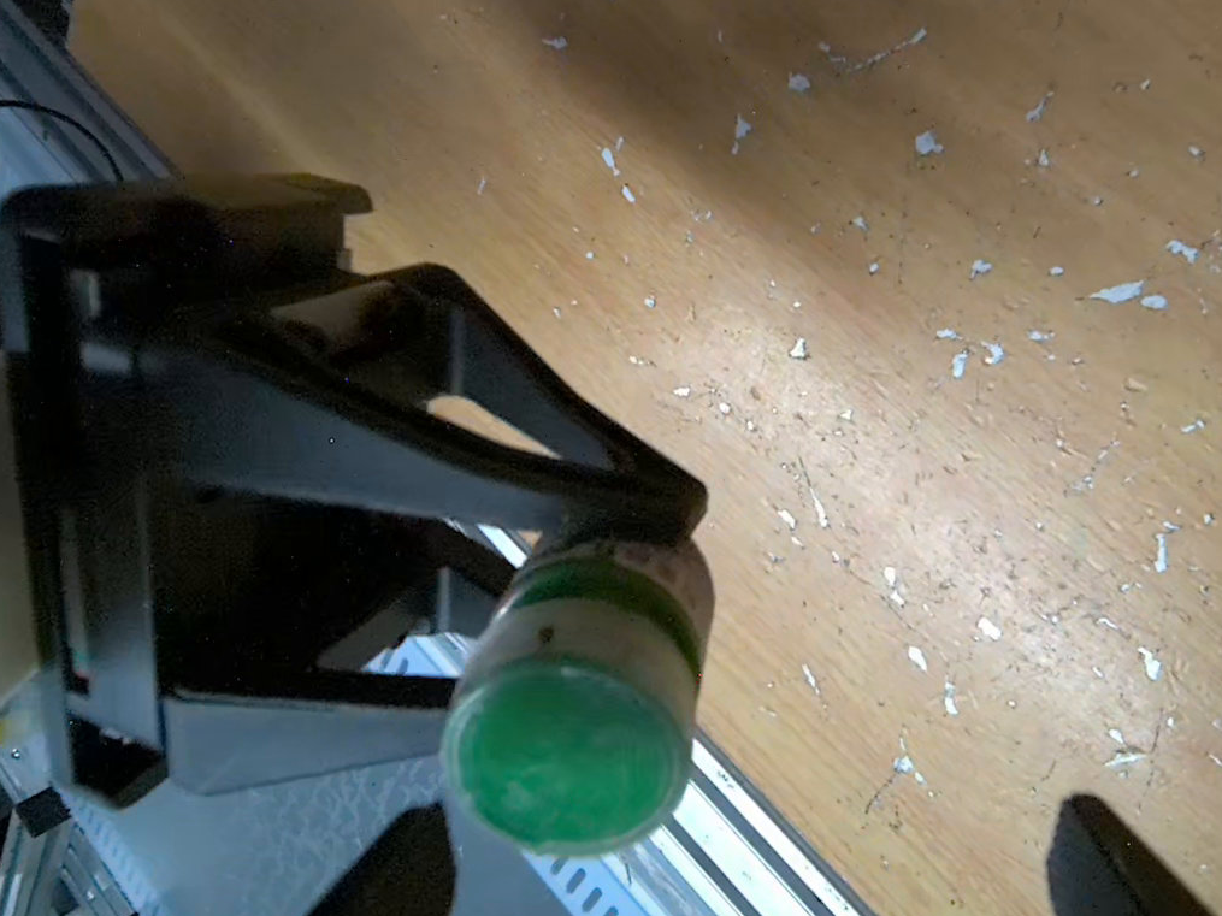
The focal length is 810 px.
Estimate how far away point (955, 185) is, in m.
0.259
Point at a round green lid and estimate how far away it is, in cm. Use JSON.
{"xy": [566, 761], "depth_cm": 10.3}
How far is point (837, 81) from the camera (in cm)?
27.0
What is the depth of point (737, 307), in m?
0.301
